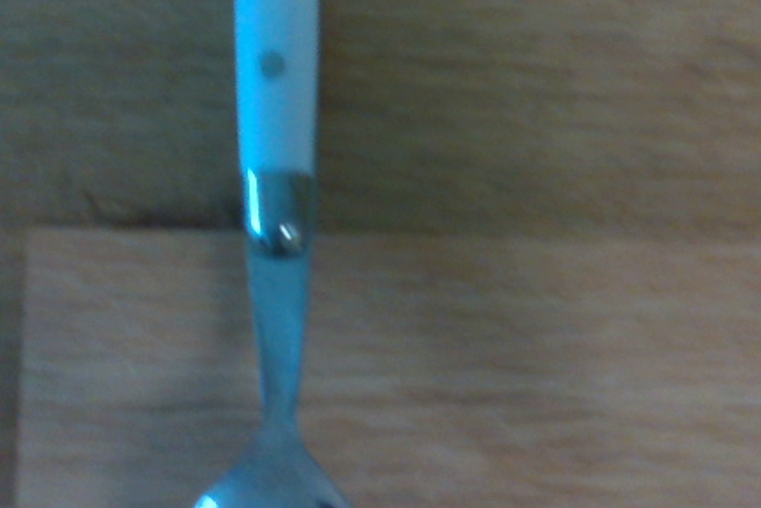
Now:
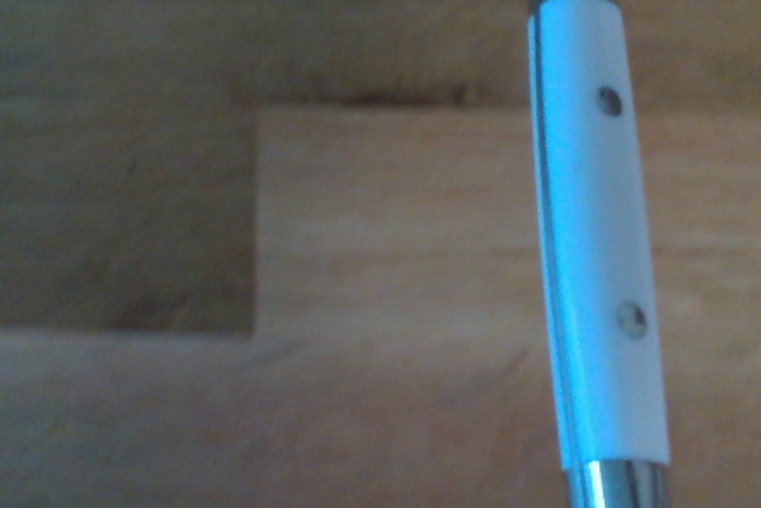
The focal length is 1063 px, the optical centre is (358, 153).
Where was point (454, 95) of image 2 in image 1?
[231, 215]
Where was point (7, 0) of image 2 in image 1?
out of view
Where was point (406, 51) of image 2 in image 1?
[179, 169]
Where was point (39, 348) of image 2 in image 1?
out of view
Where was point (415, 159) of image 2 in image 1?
[185, 281]
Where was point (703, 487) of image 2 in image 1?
out of view
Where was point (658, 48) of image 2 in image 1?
[434, 165]
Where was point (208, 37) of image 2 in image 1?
out of view
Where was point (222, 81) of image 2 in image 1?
out of view
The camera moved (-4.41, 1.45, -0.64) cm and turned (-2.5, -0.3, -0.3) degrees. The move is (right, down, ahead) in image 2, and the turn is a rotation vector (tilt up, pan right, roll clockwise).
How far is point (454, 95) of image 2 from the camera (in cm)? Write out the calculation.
Same point in image 1: (231, 215)
Lens distortion: small
Corrected for the turn = (231, 215) rotated by (2.5, 0.3, 0.3) degrees = (237, 168)
Parallax in x = 237 - 454 = -217 px
Pixels from centre = 237 - 358 = -121 px
Depth = (focal length * move right - pixels from centre * move ahead) / parallax = (1063 * (-4.41) - (-121) * (-0.64)) / (-217) = (-4687.83 - 77.44) / (-217) = -4765.27 / (-217) = 22.0 cm
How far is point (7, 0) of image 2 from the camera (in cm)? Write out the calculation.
Same point in image 1: out of view, so can't triangulate
Depth ~ 22.2 cm
